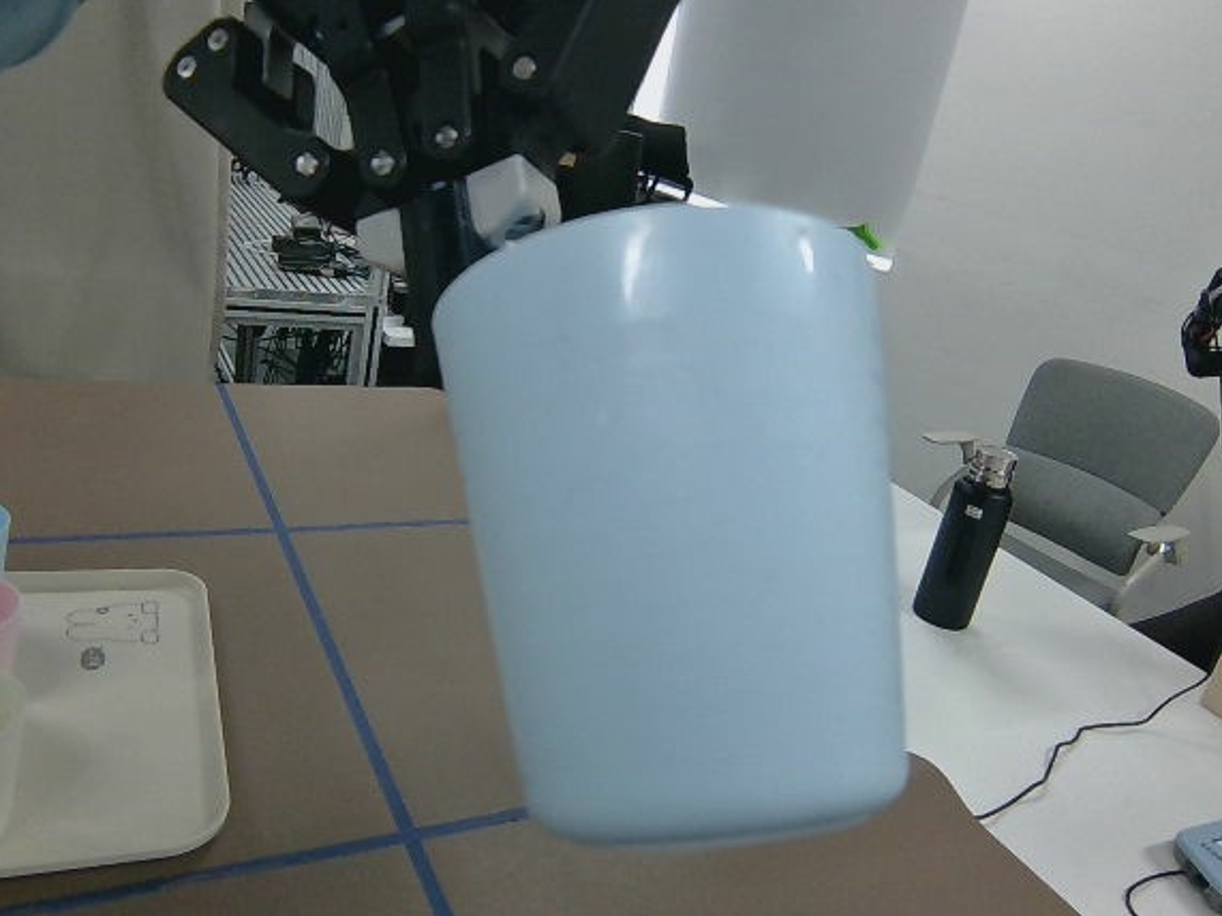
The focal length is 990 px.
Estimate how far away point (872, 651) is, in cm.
19.4
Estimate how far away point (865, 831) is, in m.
0.688
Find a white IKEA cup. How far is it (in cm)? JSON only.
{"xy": [662, 371], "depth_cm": 18.2}
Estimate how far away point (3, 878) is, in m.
0.521
